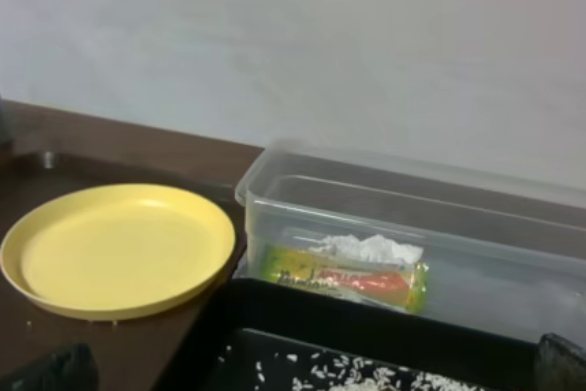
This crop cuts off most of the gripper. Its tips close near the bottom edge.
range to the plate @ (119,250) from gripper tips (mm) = 334
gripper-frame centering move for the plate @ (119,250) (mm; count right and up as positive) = -164, -117
